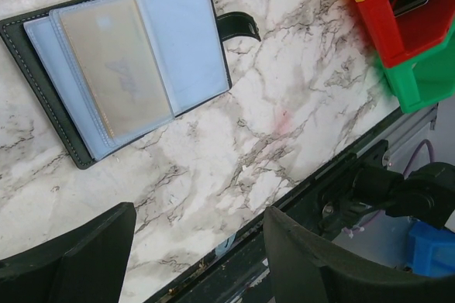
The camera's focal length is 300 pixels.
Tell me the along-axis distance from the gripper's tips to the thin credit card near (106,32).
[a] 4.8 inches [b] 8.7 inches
[a] 4.8 inches
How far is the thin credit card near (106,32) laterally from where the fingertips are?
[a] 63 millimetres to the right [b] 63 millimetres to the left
[b] 63 millimetres to the left
